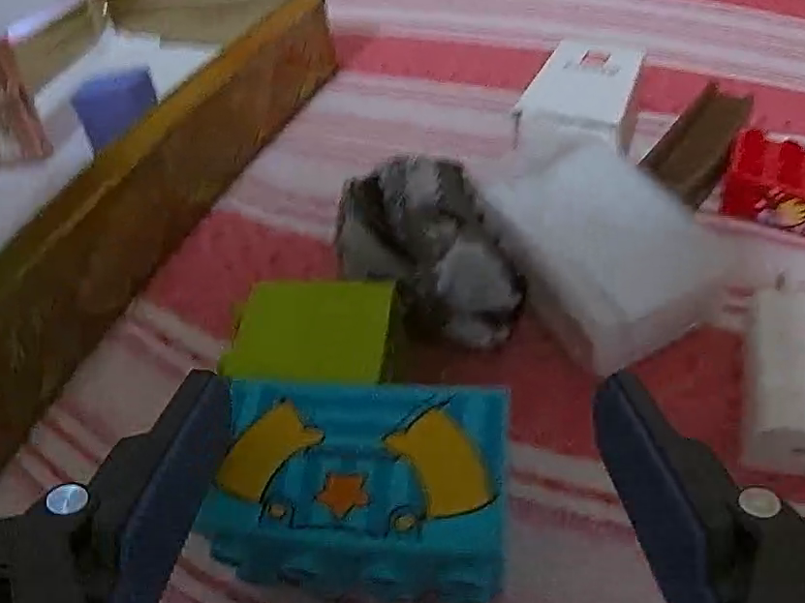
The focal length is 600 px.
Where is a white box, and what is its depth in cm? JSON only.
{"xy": [583, 89], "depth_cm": 22.5}
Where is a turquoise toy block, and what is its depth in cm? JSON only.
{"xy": [341, 487], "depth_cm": 10.9}
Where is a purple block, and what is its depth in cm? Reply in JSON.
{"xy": [109, 103], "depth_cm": 24.6}
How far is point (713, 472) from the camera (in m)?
0.075
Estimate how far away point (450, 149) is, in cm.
24.7
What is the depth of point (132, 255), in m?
0.198
